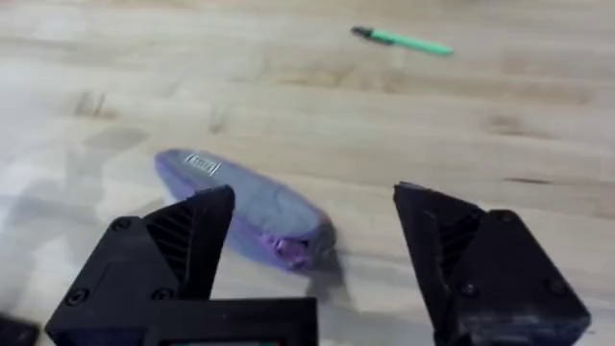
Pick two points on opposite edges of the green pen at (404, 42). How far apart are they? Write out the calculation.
True size: about 14.6 cm
Opposite edges: (351, 29), (450, 53)
Size in pixels = sqrt((450 - 351)^2 + (53 - 29)^2) = 102 px
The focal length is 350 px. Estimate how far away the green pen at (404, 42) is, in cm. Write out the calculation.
Distance from the camera = focal length * true size / size in pixels = 350 * 14.6 / 102 = 50.1 cm
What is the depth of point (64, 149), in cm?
52.5
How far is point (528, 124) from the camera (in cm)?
43.7
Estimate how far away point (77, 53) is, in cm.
59.4
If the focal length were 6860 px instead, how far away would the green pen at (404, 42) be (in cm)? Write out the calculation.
Distance from the camera = focal length * true size / size in pixels = 6860 * 14.6 / 102 = 981.9 cm
